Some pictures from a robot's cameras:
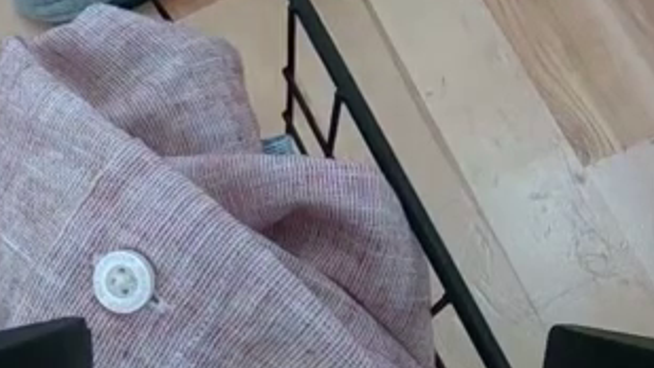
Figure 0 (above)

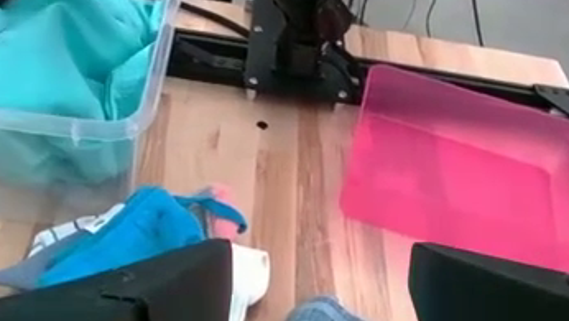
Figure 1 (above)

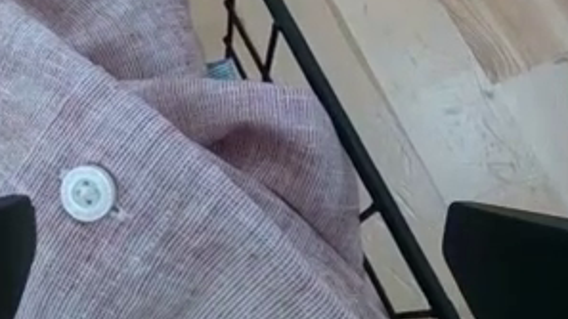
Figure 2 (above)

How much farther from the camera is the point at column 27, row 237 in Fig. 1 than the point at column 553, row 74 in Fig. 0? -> 15.8 cm
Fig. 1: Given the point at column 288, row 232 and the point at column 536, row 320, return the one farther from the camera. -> the point at column 288, row 232
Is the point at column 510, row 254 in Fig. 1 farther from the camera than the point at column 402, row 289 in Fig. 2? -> yes
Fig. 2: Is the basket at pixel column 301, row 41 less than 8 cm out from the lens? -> no
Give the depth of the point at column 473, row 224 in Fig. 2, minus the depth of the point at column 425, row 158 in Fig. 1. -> -52.9 cm
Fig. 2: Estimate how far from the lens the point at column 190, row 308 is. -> about 14.7 cm
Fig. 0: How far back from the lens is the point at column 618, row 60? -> about 30.8 cm
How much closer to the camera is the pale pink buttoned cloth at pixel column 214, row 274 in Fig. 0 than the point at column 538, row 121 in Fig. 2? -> 16.1 cm
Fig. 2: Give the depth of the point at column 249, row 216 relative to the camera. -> about 13.8 cm
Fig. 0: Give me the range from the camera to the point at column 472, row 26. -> about 32.0 cm
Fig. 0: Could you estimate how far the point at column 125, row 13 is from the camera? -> about 17.9 cm
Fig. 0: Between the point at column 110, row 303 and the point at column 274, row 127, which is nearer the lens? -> the point at column 110, row 303
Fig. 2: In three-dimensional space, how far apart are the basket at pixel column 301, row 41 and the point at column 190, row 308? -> about 7.9 cm
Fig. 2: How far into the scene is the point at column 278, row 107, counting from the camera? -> about 15.8 cm
